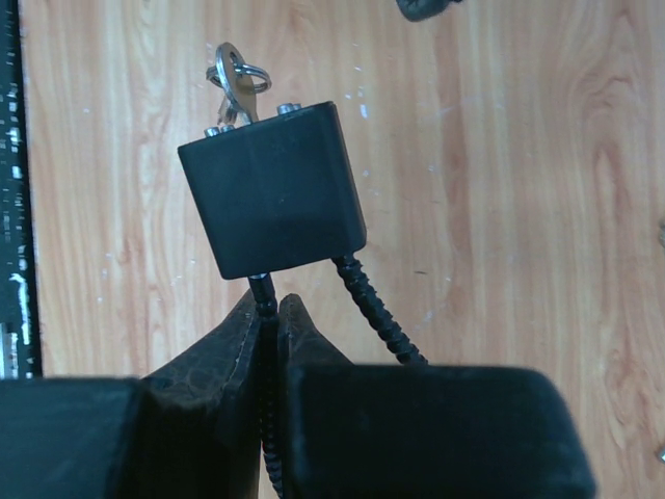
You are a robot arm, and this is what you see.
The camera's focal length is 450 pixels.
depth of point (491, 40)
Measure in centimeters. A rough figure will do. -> 28
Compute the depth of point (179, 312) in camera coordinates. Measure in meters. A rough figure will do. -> 0.27
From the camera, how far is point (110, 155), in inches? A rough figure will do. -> 10
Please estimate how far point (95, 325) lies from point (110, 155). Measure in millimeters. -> 107
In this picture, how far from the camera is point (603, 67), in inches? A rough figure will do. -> 11
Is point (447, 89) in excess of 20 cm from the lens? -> yes
